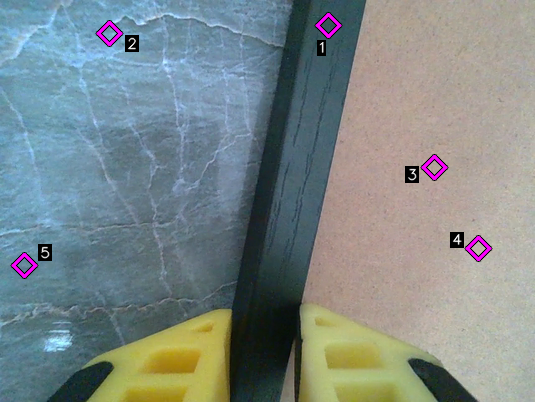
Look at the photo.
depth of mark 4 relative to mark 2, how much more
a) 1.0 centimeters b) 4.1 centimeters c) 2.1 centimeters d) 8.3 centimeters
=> b
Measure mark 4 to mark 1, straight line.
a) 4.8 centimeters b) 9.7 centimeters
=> b
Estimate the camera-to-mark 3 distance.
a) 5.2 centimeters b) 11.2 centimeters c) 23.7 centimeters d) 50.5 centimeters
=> b
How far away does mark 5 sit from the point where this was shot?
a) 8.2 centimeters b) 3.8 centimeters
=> a
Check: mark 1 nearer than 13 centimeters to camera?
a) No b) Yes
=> b
